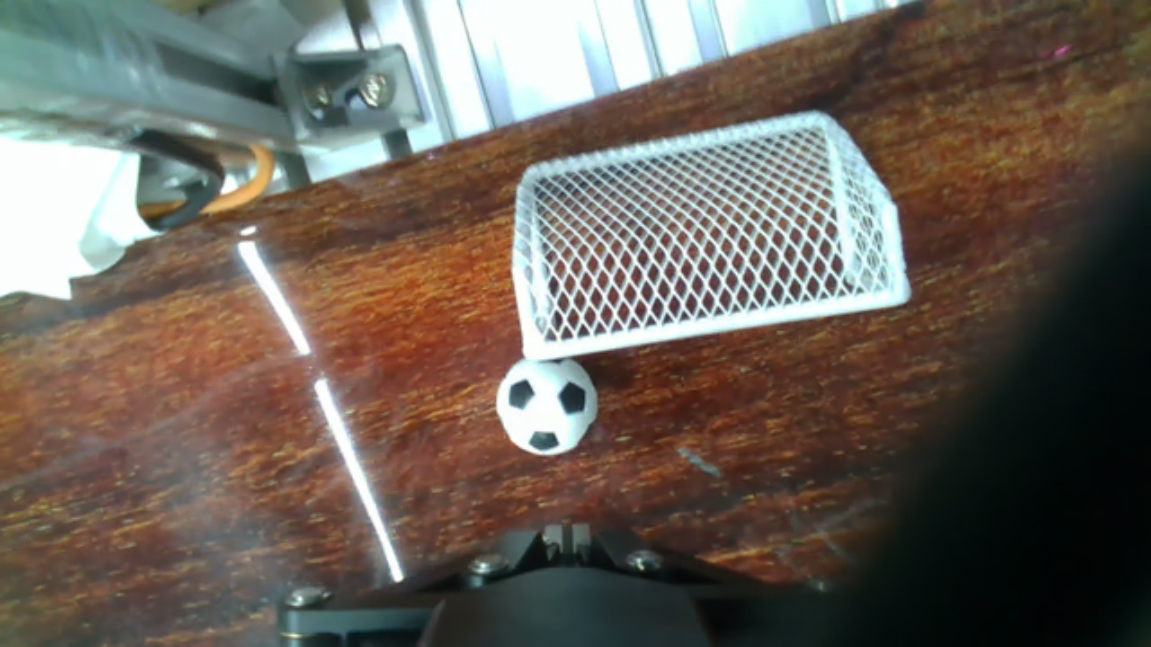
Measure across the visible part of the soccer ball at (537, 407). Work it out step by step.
Physical size: about 3.3 cm
Edge pixels: (497, 407), (596, 407)
Size in the image = 596 - 497 = 99 px
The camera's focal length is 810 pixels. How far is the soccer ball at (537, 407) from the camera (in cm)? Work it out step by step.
Distance = focal length * physical size / size in the image = 810 * 3.3 / 99 = 27.0 cm
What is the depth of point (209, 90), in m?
0.217
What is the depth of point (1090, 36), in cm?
27.7
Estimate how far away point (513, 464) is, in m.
0.309
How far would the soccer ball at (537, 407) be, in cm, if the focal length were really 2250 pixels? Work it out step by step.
Distance = focal length * physical size / size in the image = 2250 * 3.3 / 99 = 75.0 cm
